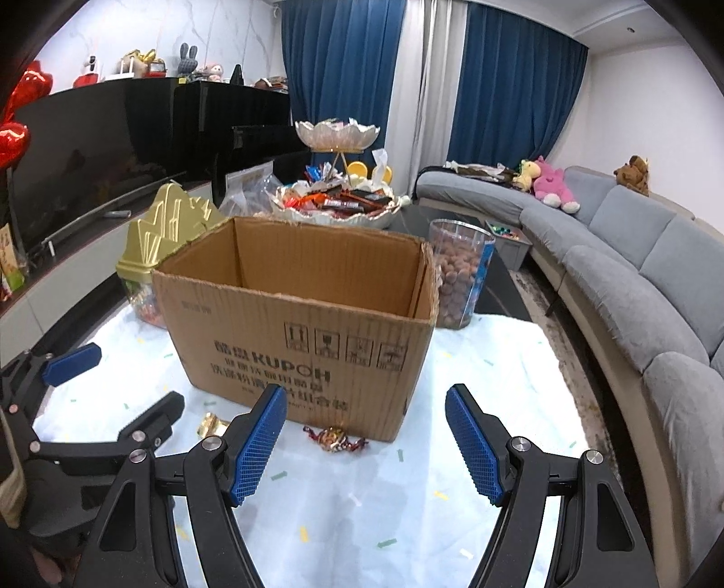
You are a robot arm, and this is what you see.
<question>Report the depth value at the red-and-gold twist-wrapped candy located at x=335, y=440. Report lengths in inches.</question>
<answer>9.2</answer>
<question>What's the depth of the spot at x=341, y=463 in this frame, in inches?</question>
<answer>9.0</answer>
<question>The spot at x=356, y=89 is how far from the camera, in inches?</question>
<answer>76.2</answer>
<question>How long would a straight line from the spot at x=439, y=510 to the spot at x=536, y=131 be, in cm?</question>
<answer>291.5</answer>
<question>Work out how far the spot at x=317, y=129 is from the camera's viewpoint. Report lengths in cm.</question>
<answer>48.6</answer>
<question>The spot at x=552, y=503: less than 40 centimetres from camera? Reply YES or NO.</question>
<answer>YES</answer>
